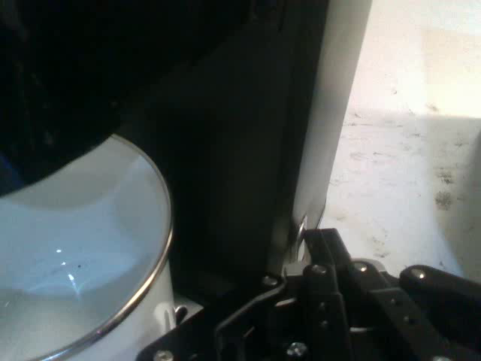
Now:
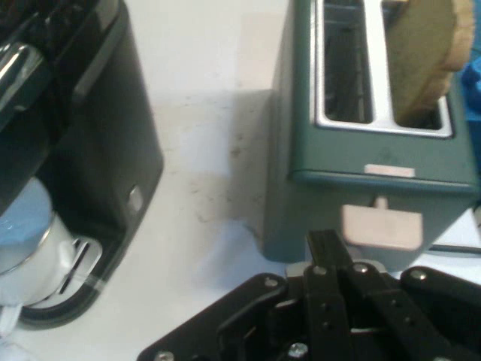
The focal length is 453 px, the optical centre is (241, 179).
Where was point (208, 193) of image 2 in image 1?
[405, 261]
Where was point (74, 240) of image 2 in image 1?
[176, 307]
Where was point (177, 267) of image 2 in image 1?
out of view
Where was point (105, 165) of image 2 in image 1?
[300, 142]
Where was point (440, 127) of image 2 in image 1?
out of view
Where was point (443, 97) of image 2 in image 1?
out of view
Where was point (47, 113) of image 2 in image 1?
out of view
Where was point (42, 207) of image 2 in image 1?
[138, 227]
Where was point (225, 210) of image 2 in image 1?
hidden
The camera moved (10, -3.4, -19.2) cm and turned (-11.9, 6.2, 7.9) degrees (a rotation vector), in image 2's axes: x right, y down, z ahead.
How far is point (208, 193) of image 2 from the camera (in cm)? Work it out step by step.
In image 1: (405, 261)
Lens distortion: small
Corrected for the turn = (405, 261) rotated by (11.9, -6.2, -7.9) degrees = (353, 146)
Disparity in x = 353 - 208 = 145 px
Pixels from centre = 353 - 241 = 112 px
Depth = (focal length * move right - pixels from centre * move ahead) / disparity = (453 * 10 - 112 * (-19.2)) / 145 = (4530 - (-2150.4)) / 145 = 6680.4 / 145 = 46.1 cm
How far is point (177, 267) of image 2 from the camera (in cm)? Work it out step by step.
In image 1: out of view, so can't triangulate
Estimated depth ≈ 42.2 cm
